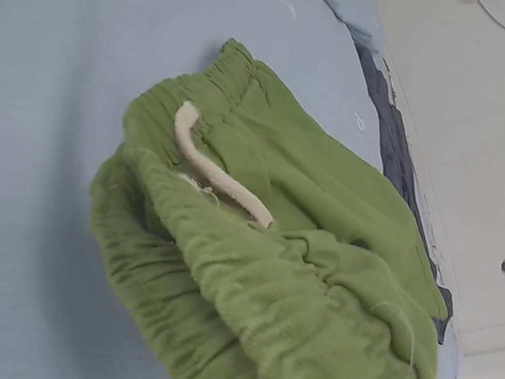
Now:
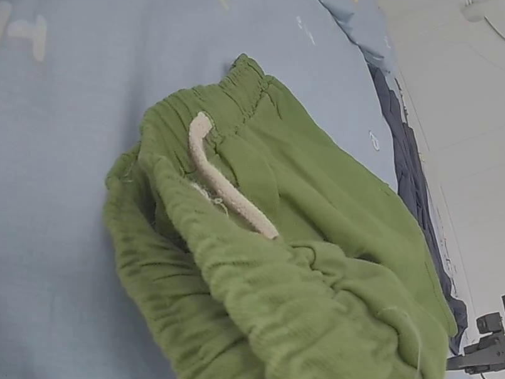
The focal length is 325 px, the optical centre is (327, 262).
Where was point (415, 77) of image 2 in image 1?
[405, 59]
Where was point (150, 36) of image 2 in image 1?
[103, 3]
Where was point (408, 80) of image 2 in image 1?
[397, 62]
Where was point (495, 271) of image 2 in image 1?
[483, 255]
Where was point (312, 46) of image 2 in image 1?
[293, 20]
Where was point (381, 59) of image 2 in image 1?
[369, 38]
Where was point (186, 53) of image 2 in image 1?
[144, 21]
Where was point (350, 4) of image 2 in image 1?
out of view
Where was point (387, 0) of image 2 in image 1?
out of view
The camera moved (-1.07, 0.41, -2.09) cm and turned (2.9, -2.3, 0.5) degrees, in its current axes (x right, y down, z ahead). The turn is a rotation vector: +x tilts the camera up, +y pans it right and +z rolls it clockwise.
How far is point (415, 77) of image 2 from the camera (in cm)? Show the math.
Match in image 1: (405, 59)
Lens distortion: too large to triangulate
Depth by eye ≈ 114.3 cm
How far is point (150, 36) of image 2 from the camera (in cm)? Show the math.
Match in image 1: (103, 3)
Lens distortion: too large to triangulate
Depth by eye ≈ 15.7 cm
